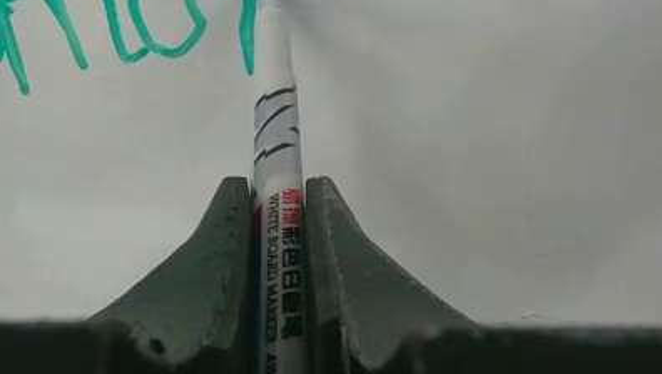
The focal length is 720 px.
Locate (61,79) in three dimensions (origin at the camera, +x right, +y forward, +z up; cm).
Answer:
(-8.0, 20.7, 3.2)

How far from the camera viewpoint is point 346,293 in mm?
89

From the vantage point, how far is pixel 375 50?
0.190 meters

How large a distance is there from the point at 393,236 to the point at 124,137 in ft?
0.305

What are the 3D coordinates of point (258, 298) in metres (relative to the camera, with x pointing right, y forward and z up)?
(-0.011, 0.108, -0.016)

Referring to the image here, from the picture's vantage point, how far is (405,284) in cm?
9.4

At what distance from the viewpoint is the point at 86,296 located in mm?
288

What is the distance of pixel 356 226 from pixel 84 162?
0.478ft

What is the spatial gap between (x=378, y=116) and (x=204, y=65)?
2.01 inches

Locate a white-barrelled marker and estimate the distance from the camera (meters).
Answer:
[274,159], 0.135 meters

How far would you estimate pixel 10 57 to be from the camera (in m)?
0.203

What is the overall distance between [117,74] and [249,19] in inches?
1.79

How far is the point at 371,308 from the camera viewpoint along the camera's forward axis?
0.277ft

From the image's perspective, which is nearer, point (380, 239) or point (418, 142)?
point (418, 142)

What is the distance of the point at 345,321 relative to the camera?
0.080 m

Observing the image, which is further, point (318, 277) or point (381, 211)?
point (381, 211)

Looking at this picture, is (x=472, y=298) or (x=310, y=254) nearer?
(x=310, y=254)

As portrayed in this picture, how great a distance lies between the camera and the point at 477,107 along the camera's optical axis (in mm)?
200
